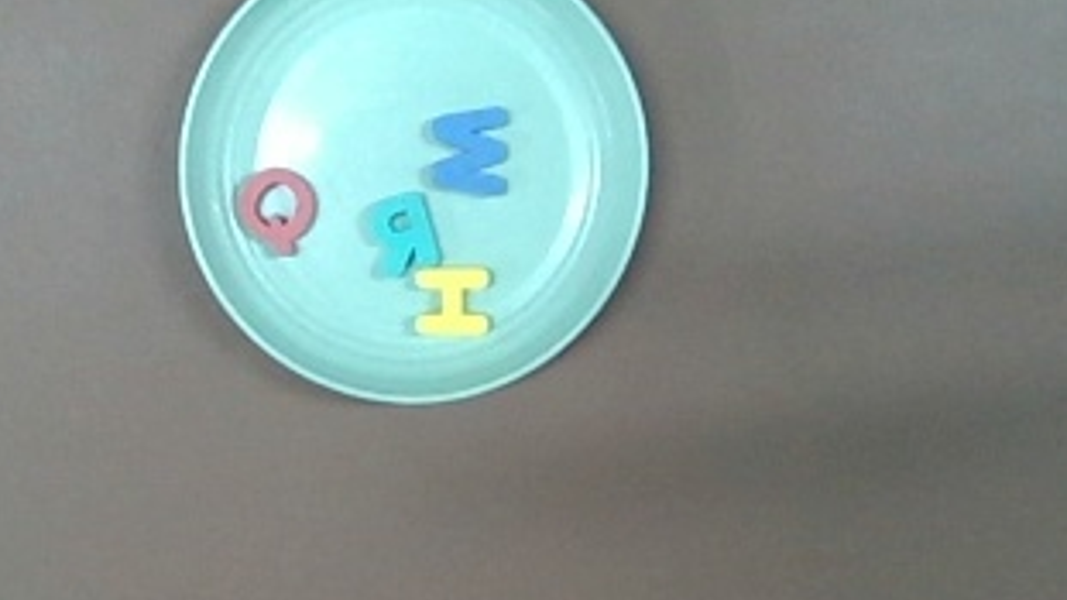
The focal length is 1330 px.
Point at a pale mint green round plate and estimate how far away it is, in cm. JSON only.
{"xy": [571, 49], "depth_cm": 56.7}
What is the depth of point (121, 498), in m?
0.615
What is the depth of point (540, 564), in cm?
61.5
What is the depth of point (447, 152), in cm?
58.3
